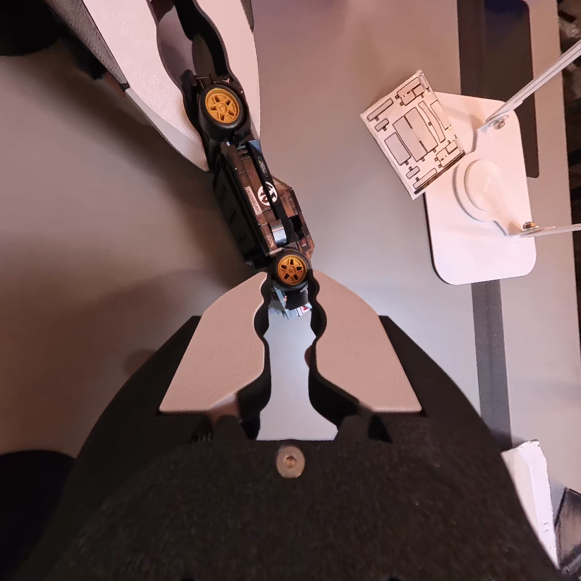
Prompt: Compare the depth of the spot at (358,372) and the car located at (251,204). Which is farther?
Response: the car located at (251,204)

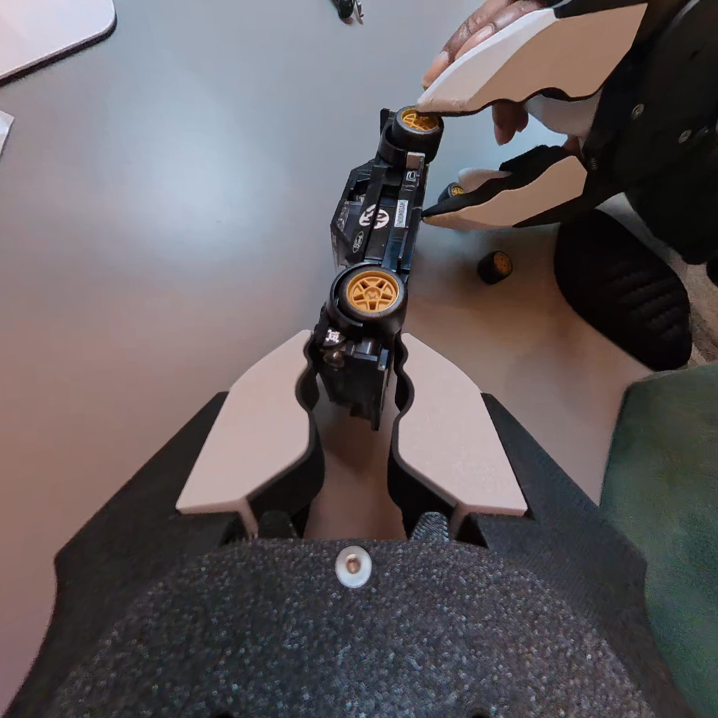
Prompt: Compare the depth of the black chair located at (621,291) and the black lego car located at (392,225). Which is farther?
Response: the black chair

